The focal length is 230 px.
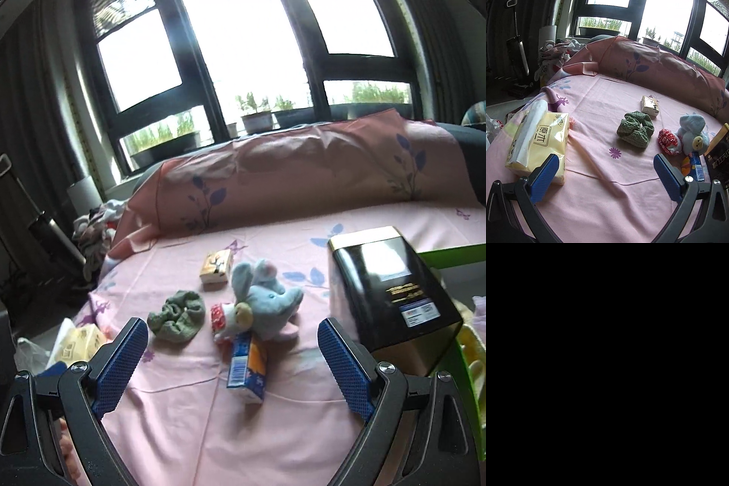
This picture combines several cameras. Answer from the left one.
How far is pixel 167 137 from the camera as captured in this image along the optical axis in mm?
1259

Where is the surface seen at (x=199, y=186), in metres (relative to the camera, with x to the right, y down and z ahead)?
(-0.122, -0.162, 0.630)

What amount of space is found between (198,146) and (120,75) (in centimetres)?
71.7

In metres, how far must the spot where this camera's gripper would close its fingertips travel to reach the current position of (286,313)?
0.138

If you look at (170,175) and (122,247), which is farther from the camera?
(170,175)

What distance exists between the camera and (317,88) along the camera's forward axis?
3.191ft

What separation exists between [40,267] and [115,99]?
1.636 metres

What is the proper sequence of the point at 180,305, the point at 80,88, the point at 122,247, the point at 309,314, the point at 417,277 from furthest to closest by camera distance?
the point at 80,88, the point at 122,247, the point at 180,305, the point at 309,314, the point at 417,277

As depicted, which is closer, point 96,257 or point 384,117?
point 384,117

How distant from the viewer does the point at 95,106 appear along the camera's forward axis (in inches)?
39.91

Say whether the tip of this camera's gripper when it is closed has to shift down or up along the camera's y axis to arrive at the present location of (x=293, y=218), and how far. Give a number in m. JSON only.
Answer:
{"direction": "up", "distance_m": 0.105}

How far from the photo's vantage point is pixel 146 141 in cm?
126.9

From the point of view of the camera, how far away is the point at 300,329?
0.290m

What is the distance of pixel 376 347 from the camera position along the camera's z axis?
12.2cm

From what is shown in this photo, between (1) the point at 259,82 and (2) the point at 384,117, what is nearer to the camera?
(2) the point at 384,117

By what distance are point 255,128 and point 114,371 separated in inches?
54.19

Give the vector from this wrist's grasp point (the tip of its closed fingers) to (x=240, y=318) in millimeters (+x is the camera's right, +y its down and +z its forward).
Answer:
(2, 39, 120)

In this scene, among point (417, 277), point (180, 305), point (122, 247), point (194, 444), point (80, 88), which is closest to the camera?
point (417, 277)

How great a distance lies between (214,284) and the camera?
1.387 feet

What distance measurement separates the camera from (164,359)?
29.6 cm

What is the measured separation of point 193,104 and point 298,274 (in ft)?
3.695

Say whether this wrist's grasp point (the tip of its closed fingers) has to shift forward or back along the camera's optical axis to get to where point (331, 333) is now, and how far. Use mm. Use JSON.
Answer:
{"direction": "back", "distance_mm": 26}

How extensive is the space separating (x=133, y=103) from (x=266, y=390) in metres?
1.493

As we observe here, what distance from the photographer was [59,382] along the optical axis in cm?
5.2

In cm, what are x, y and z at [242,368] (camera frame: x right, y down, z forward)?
(0.1, 12.7, 20.9)

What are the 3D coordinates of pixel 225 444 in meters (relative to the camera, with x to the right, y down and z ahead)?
(-0.016, 0.211, 0.173)

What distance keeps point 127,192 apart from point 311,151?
3.551 ft
